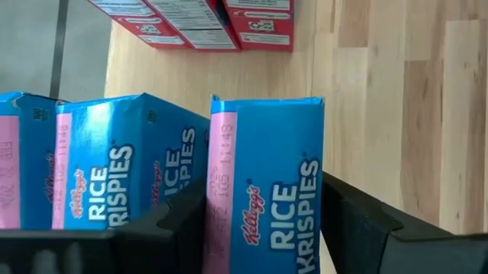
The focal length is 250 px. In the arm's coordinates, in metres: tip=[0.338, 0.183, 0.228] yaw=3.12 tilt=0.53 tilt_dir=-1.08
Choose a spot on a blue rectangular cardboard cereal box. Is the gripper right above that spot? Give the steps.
Blue rectangular cardboard cereal box: at (266, 189)
Where the gripper would land: (268, 182)
Offset right in the picture ≈ 0.006 m
Offset up in the picture ≈ 0.000 m
Picture right, in the arm's axes = (cos(yaw), sin(yaw)) = (cos(3.12), sin(3.12)) = (-1.000, 0.022)
Picture up, in the arm's axes = (-sin(yaw), cos(yaw)) = (-0.022, -1.000)
Move = offset right × picture right + offset up × picture up = 0.006 × (-1.000, 0.022) + 0.000 × (-0.022, -1.000) = (-0.006, 0.000) m
New position = tip + move = (0.338, 0.183) + (-0.006, 0.000) = (0.332, 0.183) m
Distance to move = √((-0.006)² + 0.000²) = 0.006 m
Lined up (within 0.02 m)? 0.006 < 0.02, so yes
